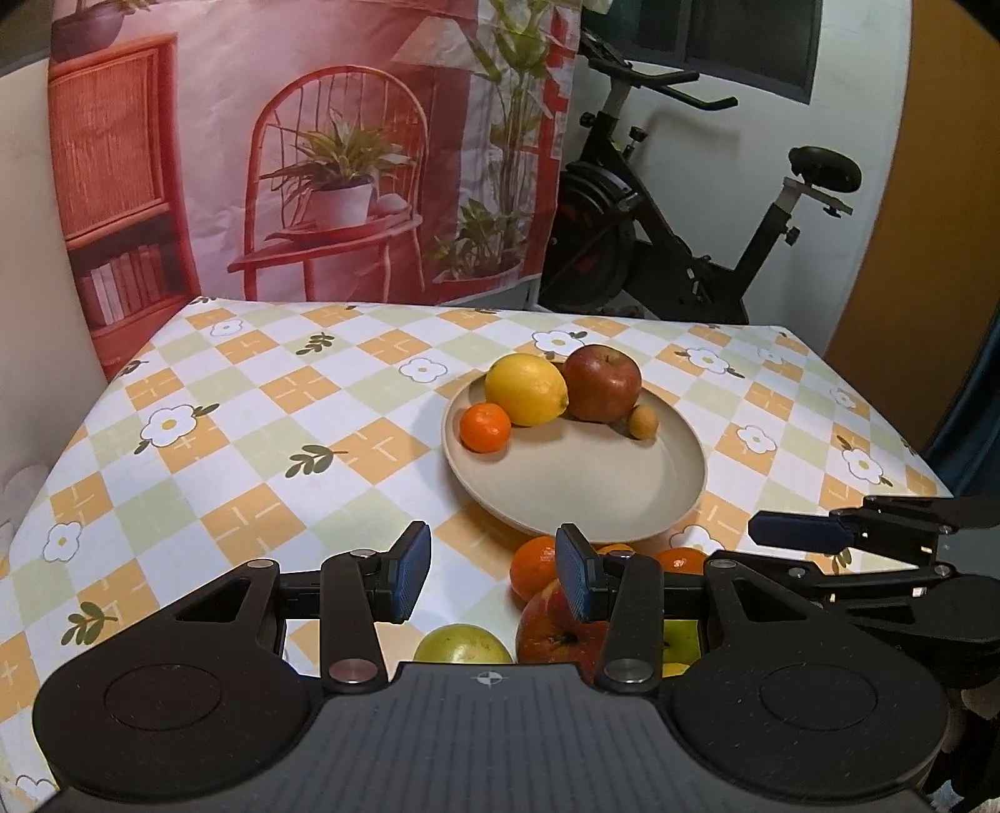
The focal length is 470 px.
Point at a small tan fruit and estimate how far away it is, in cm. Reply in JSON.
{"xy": [642, 423], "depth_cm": 35.8}
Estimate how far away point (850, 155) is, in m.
0.89
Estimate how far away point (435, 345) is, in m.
0.47
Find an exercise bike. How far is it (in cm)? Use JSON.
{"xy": [653, 221], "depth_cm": 121.4}
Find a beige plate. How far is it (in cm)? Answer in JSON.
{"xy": [582, 501], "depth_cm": 31.3}
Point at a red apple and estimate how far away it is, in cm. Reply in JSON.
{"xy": [602, 383], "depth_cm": 34.9}
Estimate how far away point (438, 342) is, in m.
0.47
